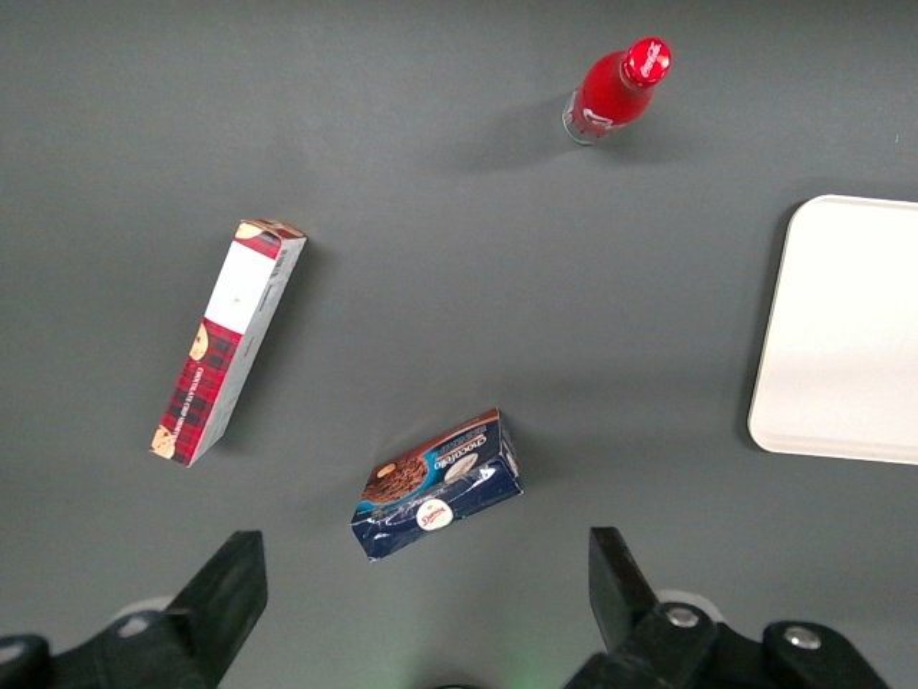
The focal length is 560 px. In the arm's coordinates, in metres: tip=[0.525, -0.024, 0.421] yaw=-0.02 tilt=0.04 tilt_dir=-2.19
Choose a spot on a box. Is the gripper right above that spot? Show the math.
Box: at (266, 247)
Where the gripper would land: (457, 322)
Error right in the image ≈ -0.161 m
Error up in the image ≈ 0.080 m
Image right, in the arm's axes = (cos(yaw), sin(yaw)) = (cos(-0.02), sin(-0.02)) = (1.000, -0.020)
Image up, in the arm's axes = (-sin(yaw), cos(yaw)) = (0.020, 1.000)
Move = error right × image right + error up × image up = -0.161 × (1.000, -0.020) + 0.080 × (0.020, 1.000) = (-0.159, 0.083) m
New position = tip + move = (0.525, -0.024) + (-0.159, 0.083) = (0.366, 0.059) m
Length of the move = √((-0.159)² + 0.083²) = 0.179 m
Lined up (within 0.02 m)? 0.179 ≥ 0.02, so no
